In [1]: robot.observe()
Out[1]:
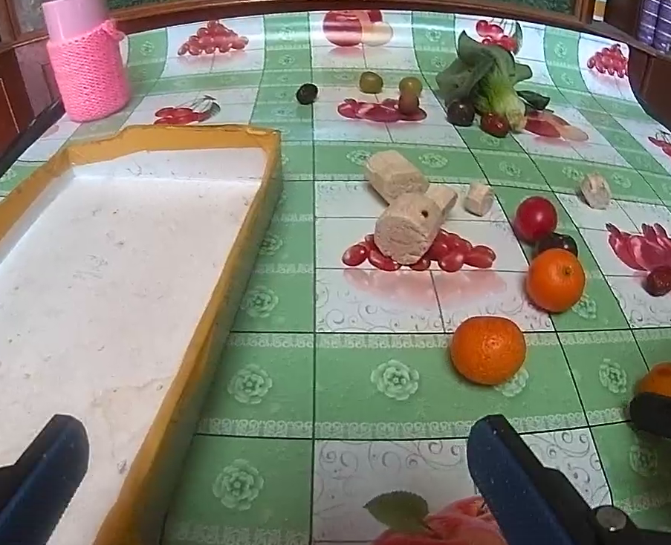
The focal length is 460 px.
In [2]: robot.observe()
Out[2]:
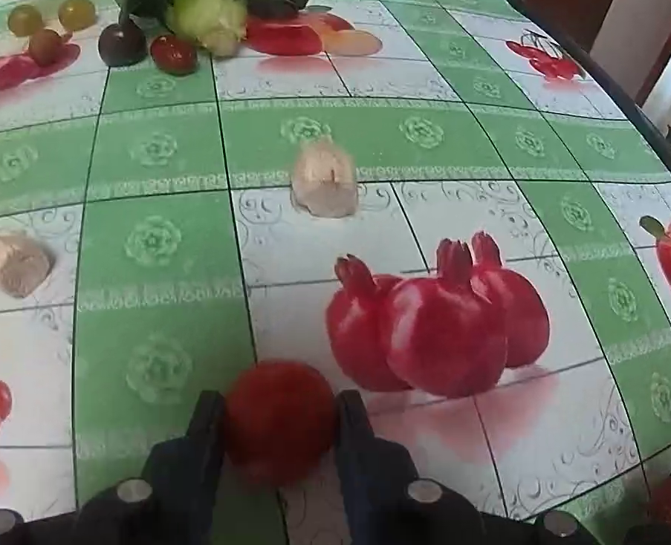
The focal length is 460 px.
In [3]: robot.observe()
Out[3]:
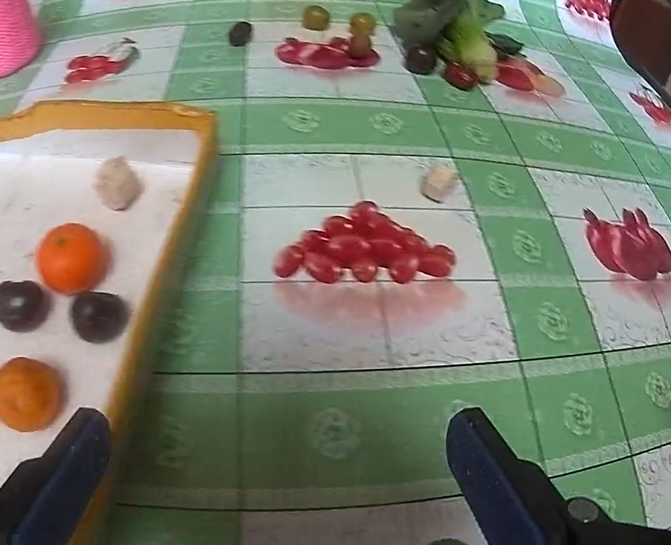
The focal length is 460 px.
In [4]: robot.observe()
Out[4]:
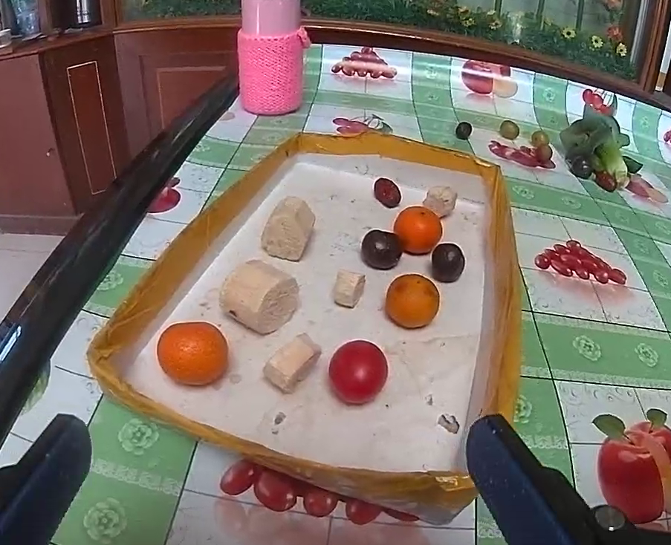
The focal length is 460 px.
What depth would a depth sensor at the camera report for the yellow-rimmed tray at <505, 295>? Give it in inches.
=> 9.7 inches.
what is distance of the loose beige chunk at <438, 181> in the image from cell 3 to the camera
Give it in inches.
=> 9.9 inches.
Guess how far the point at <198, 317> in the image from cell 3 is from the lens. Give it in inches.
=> 8.0 inches.
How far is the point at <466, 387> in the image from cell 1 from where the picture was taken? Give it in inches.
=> 8.2 inches.
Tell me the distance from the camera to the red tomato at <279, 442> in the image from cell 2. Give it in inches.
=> 4.1 inches.
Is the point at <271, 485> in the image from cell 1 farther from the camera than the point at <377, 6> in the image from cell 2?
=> No.
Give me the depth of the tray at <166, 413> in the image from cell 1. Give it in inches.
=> 5.4 inches.
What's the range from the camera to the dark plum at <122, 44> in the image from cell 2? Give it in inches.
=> 8.1 inches.
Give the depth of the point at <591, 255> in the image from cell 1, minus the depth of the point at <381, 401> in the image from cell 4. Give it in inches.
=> 2.2 inches.
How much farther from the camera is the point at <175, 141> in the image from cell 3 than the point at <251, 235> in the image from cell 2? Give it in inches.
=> 3.0 inches.
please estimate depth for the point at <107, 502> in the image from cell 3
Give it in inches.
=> 5.6 inches.
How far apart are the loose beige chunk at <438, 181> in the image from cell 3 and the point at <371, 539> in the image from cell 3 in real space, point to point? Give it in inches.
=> 7.3 inches.
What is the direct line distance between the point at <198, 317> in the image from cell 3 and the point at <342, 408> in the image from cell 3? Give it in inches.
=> 3.1 inches.
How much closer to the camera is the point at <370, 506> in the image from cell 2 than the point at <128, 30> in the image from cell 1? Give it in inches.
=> 38.4 inches.
